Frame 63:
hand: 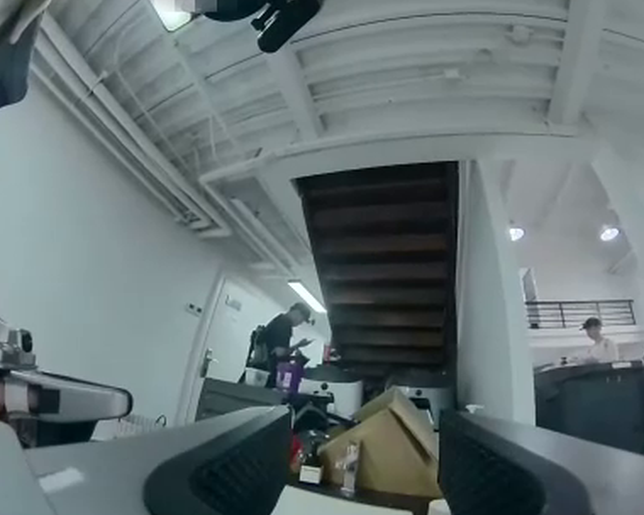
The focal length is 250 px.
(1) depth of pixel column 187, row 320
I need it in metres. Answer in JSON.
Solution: {"result_m": 2.6}
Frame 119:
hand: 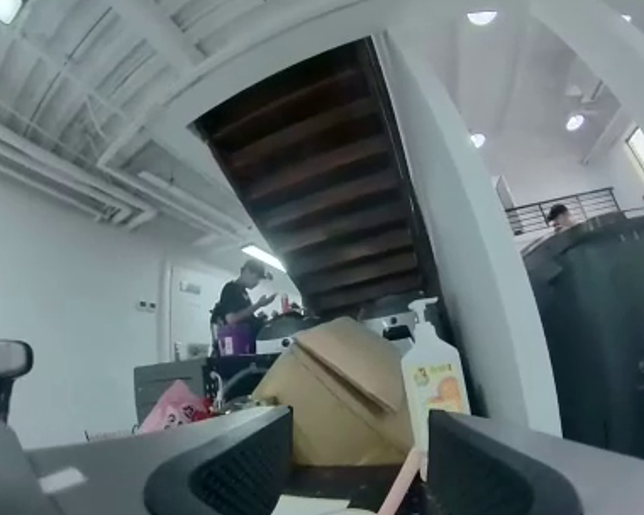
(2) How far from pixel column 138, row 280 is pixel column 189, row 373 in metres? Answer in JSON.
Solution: {"result_m": 2.1}
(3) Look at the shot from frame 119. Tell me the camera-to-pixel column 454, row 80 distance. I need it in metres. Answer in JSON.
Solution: {"result_m": 4.1}
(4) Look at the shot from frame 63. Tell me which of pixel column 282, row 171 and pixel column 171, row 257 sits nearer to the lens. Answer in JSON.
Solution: {"result": "pixel column 282, row 171"}
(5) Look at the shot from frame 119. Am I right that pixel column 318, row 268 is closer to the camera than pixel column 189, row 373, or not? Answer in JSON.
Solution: {"result": false}
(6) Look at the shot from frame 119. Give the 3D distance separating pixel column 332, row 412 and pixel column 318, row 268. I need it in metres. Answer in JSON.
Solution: {"result_m": 2.0}
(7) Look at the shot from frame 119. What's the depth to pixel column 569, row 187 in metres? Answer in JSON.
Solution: {"result_m": 4.7}
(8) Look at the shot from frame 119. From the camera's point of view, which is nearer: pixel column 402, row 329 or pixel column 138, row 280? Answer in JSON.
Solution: {"result": "pixel column 402, row 329"}
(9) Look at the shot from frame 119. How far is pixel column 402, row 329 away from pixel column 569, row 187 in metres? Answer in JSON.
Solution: {"result_m": 7.1}
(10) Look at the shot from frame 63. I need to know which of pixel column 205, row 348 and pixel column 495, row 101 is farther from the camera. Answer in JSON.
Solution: {"result": "pixel column 205, row 348"}
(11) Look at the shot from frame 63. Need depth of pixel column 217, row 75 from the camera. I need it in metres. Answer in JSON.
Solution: {"result_m": 1.6}
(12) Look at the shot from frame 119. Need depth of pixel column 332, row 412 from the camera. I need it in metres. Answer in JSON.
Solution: {"result_m": 0.5}
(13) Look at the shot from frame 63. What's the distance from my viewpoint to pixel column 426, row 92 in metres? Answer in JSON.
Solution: {"result_m": 1.4}
